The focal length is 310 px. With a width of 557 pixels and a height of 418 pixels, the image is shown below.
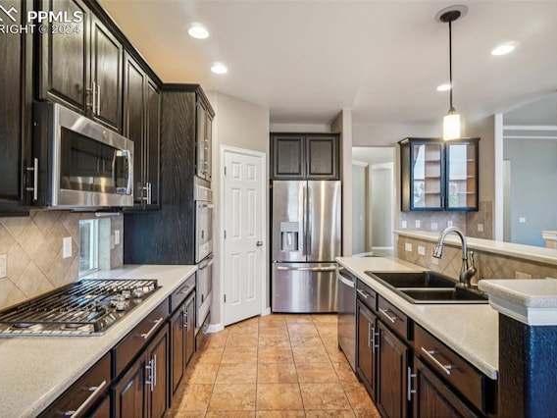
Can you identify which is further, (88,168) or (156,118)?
(156,118)

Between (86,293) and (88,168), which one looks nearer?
(88,168)

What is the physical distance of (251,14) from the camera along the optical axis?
7.11 ft

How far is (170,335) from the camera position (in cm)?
196

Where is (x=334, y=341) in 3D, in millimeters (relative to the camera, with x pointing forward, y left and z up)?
(3292, -588, -1393)

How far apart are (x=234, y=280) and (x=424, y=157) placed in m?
3.34

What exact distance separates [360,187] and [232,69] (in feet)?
20.5

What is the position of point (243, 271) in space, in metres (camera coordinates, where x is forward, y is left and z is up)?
(3.83, 0.43, -0.76)

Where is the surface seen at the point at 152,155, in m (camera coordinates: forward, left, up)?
(2.56, 1.04, 0.44)

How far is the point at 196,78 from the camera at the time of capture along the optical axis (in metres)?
3.25

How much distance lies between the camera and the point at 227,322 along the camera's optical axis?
11.9 ft

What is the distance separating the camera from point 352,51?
2692mm

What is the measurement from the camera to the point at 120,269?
2507mm

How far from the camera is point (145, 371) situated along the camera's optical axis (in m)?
1.55

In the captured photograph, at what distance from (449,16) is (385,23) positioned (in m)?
0.41

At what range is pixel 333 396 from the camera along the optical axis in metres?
2.31

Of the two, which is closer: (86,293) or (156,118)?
(86,293)

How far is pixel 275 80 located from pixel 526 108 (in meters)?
3.88

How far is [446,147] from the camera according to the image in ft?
15.8

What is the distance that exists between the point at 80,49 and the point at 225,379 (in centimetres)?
245

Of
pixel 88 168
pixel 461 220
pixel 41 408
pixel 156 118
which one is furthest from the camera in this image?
pixel 461 220

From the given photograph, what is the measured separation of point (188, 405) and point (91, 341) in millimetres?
1390

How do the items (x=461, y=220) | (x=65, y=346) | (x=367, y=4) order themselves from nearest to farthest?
(x=65, y=346) → (x=367, y=4) → (x=461, y=220)
